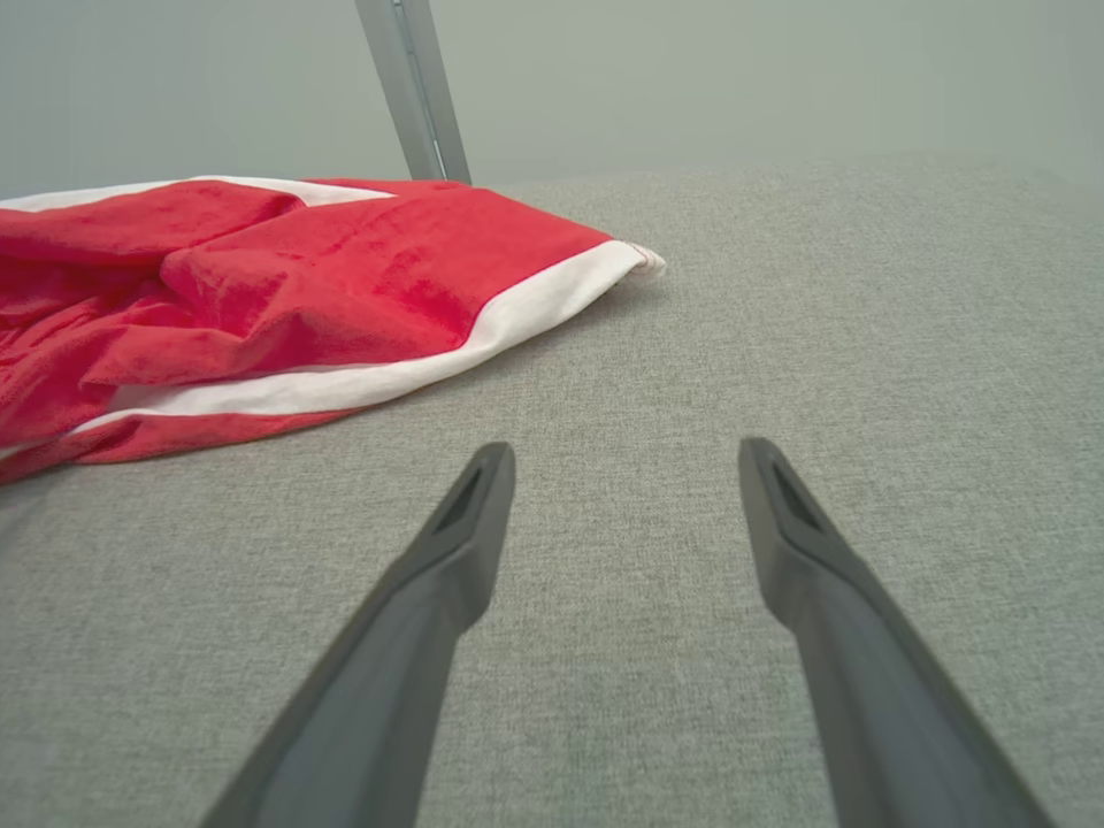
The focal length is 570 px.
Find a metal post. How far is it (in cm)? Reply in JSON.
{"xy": [413, 85], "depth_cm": 65.2}
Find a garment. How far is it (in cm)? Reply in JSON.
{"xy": [250, 300], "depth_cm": 21.7}
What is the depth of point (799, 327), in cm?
23.7
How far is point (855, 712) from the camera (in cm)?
6.3
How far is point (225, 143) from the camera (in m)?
0.68
